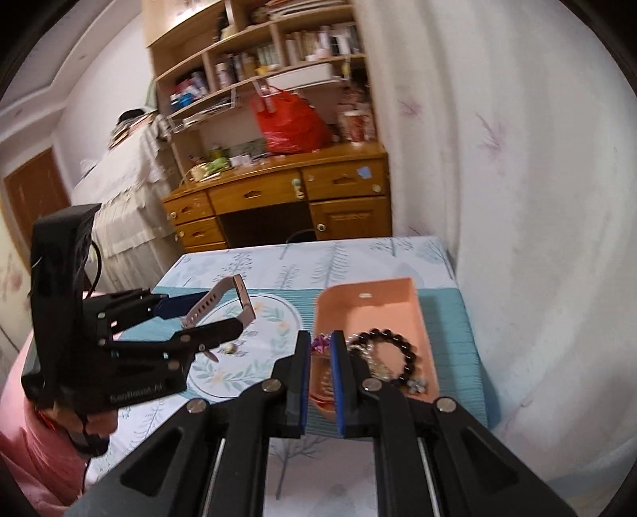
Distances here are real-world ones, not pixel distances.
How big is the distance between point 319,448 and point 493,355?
230 mm

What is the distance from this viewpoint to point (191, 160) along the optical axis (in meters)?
1.289

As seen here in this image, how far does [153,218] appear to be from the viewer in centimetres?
117.7

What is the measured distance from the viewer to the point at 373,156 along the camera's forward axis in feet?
2.783

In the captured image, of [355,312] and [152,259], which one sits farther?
[152,259]

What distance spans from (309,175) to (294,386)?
3.200 ft

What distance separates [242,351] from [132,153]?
5.070 ft

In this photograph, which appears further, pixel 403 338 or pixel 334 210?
pixel 334 210

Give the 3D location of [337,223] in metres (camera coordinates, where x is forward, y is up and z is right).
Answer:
(1.060, 0.223, 0.076)

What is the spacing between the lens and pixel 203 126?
1.311m

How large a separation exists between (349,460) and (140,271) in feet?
5.754

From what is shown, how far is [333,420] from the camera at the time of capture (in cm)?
22.4

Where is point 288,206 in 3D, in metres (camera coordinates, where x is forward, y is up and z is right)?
(1.210, 0.346, -0.160)

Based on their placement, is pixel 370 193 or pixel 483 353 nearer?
pixel 483 353

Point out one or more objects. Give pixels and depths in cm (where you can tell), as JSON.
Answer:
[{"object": "purple stone", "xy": [319, 343]}, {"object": "white curtain", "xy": [518, 199], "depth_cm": 14.1}, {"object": "black bead bracelet", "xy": [392, 350]}]

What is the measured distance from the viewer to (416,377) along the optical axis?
24.2cm

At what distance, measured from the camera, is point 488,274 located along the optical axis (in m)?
0.219

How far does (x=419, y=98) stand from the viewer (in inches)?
16.90
